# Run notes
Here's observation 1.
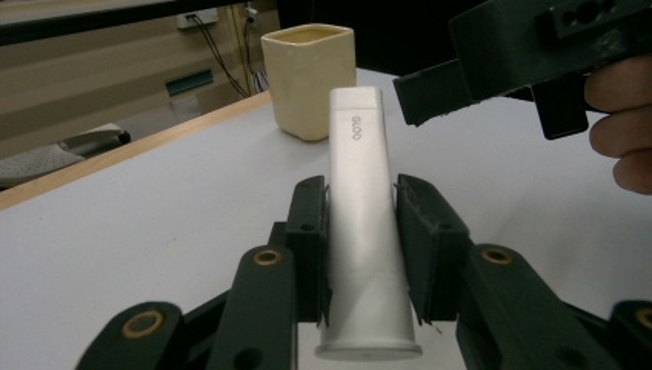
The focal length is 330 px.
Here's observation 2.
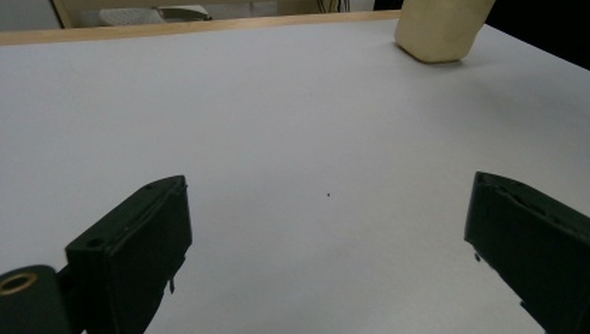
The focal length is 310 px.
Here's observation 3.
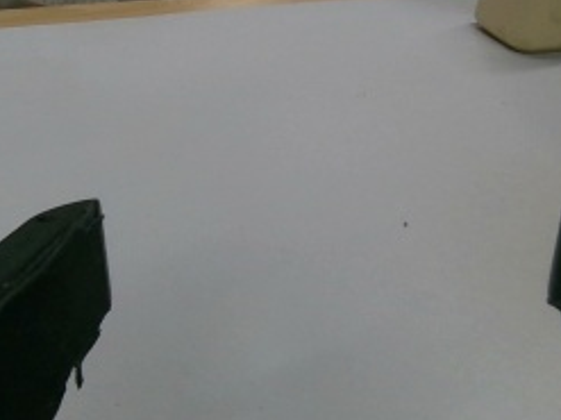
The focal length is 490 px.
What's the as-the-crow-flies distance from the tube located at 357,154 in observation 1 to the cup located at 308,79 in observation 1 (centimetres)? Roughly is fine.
I'd say 26 cm.
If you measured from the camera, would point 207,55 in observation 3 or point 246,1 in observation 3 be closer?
point 207,55 in observation 3
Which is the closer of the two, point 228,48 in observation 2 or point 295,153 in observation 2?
Looks like point 295,153 in observation 2.
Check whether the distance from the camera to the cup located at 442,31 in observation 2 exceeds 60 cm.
no
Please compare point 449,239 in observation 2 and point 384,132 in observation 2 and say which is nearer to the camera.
Point 449,239 in observation 2 is the nearer one.
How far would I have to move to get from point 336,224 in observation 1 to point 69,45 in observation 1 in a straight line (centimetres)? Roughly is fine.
It comes to 142 cm.
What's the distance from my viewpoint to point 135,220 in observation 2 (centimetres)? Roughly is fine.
Around 7 cm.
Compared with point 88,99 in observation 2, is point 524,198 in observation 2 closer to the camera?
yes
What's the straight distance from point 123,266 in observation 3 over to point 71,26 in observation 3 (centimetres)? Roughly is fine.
I get 27 cm.
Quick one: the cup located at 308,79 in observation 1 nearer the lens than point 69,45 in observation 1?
yes
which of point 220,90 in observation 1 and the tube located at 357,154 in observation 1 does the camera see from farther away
It's point 220,90 in observation 1.
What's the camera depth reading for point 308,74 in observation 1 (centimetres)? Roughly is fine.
Somewhere near 33 cm.
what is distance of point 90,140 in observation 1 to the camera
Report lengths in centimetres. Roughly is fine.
171 cm.
